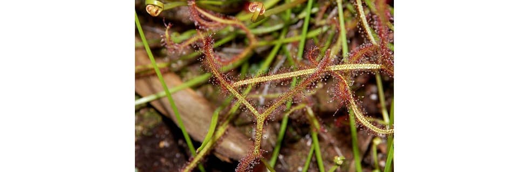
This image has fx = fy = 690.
Verify: width of the piece of bark > 1 in? no
In this picture, how far from the camera is the piece of bark, in inches? 10.9 in
